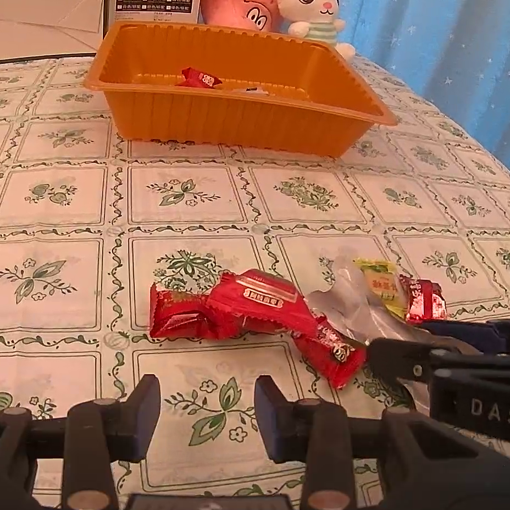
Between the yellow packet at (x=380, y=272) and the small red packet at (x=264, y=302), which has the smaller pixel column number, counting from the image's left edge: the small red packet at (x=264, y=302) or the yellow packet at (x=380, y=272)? the small red packet
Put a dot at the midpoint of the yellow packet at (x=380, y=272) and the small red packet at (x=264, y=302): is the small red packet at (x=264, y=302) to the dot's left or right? left
